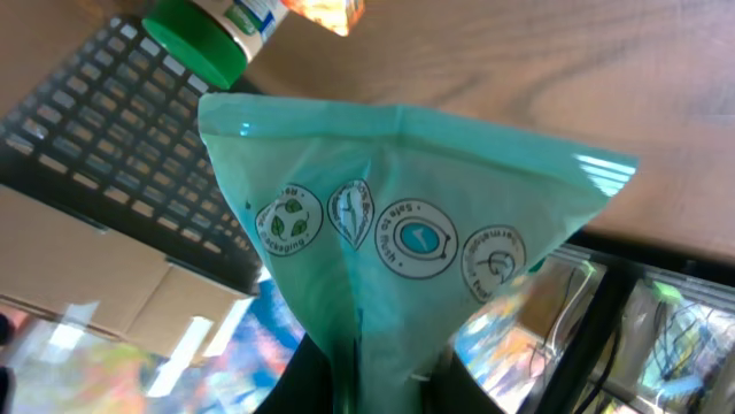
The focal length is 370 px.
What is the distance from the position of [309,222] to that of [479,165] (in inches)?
1.45

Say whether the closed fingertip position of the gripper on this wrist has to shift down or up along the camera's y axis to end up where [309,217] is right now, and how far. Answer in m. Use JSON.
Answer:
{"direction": "up", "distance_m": 0.032}

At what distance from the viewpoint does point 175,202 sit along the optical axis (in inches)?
20.16

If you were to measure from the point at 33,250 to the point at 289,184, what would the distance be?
97.7 centimetres

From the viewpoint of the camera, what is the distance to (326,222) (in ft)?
0.253

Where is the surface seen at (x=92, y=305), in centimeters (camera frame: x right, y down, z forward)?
(-62.4, 23.0, 84.8)

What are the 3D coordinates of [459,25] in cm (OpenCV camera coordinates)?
(5.3, -9.9, 20.5)

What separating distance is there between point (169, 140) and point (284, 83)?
6.96 inches

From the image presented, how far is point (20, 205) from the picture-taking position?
75.1 cm

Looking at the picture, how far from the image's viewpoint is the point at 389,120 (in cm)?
7.7

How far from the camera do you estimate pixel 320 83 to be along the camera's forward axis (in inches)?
15.75

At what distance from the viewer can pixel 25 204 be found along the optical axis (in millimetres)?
755

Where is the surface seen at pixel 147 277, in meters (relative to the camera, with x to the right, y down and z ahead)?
(-0.523, 0.175, 0.895)

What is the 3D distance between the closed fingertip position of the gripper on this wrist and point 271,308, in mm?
1052

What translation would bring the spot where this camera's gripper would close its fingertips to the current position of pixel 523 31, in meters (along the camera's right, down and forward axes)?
(0.079, -0.121, 0.089)

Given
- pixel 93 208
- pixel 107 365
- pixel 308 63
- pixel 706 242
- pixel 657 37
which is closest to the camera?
pixel 657 37

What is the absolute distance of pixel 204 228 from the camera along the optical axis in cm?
54.1

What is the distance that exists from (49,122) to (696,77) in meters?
0.574

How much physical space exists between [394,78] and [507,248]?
253 millimetres

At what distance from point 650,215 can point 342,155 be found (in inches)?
11.00

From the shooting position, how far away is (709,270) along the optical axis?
0.932ft

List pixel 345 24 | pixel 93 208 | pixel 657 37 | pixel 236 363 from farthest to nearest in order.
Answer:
pixel 236 363, pixel 93 208, pixel 345 24, pixel 657 37

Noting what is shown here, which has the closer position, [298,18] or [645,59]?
[645,59]

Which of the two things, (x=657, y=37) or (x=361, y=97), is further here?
(x=361, y=97)

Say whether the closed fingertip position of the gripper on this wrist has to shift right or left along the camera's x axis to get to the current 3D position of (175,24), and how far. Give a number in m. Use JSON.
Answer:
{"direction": "left", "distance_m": 0.115}

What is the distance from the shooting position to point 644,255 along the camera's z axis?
0.329 m

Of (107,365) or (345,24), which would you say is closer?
(345,24)
